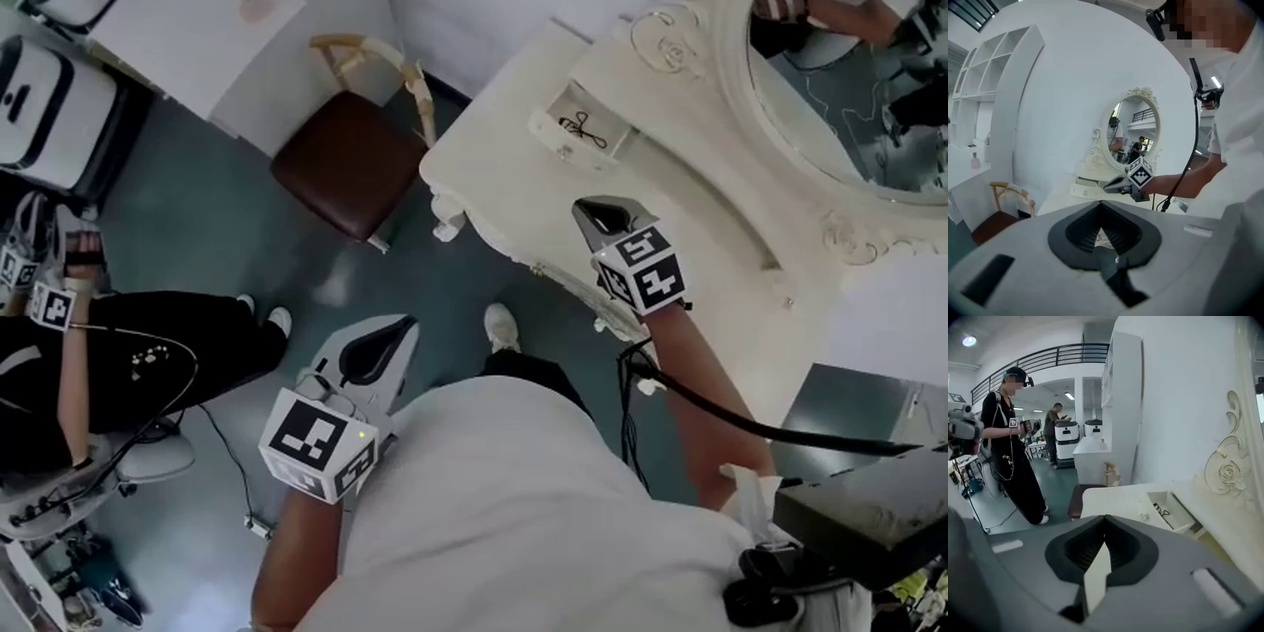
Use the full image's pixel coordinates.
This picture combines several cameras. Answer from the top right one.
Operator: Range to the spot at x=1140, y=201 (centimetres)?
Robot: 34.4 centimetres.
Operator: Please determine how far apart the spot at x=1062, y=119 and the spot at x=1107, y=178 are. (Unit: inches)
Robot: 23.0 inches.
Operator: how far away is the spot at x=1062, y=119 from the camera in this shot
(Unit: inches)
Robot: 25.7 inches.
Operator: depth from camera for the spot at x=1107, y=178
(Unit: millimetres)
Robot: 713 millimetres.
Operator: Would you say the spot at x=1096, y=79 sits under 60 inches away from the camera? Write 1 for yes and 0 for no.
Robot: 1
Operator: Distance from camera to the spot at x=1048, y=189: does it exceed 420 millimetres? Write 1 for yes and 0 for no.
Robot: 1
